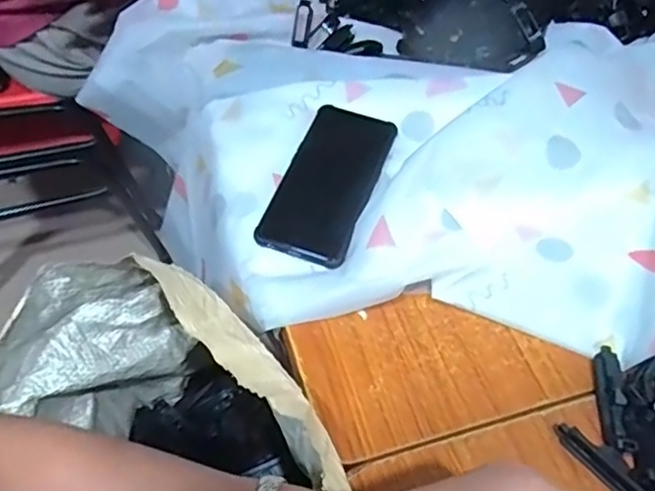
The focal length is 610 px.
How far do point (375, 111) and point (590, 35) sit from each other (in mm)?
237

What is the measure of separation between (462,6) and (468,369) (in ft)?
1.339

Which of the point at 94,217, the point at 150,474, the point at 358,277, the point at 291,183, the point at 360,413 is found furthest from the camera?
the point at 94,217

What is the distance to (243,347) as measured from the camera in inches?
15.79

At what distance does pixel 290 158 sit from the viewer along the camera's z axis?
1.743 ft

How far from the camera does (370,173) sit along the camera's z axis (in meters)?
0.526

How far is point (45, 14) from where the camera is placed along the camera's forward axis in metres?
0.738

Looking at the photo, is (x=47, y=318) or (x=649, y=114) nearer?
(x=47, y=318)

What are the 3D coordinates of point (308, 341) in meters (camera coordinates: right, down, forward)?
(-0.014, 0.070, 0.445)

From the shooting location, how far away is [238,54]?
598mm

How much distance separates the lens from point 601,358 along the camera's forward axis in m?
0.437

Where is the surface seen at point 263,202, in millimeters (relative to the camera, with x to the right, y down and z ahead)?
(-53, -36, 507)

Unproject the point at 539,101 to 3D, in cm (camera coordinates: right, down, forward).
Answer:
(18.1, -12.3, 52.2)

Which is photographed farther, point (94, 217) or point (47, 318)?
point (94, 217)

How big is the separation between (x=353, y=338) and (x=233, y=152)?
8.06 inches

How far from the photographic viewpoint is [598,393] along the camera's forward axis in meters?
0.424

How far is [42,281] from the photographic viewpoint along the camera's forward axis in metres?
0.446

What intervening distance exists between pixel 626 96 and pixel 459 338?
29.6 centimetres

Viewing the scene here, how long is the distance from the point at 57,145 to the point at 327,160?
0.568 m

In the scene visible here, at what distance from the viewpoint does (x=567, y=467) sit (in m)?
0.395

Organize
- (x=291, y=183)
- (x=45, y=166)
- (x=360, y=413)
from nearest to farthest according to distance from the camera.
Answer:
(x=360, y=413), (x=291, y=183), (x=45, y=166)

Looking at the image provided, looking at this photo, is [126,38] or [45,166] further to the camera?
[45,166]

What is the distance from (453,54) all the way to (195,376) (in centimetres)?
42.5
